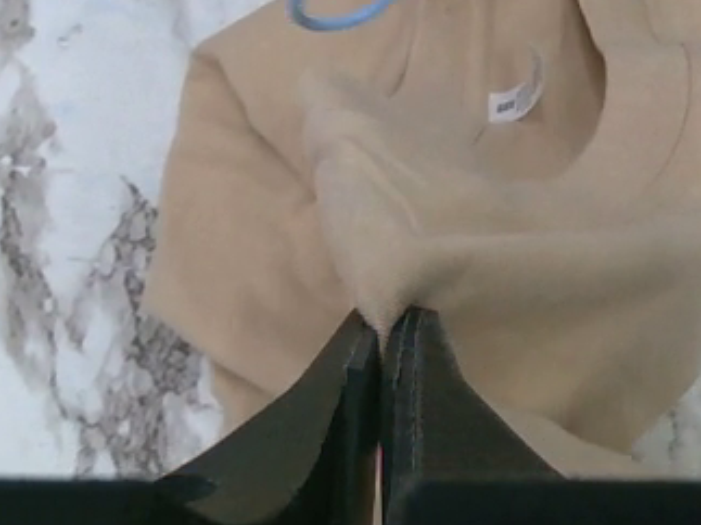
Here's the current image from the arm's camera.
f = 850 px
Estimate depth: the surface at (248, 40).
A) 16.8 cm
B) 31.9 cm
B) 31.9 cm
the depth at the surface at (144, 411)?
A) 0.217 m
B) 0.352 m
B) 0.352 m
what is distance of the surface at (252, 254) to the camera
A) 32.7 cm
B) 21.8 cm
A) 32.7 cm
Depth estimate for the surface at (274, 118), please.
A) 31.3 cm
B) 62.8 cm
A) 31.3 cm
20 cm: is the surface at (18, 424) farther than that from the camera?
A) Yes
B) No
A) Yes
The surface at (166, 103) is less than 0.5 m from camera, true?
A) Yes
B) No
A) Yes
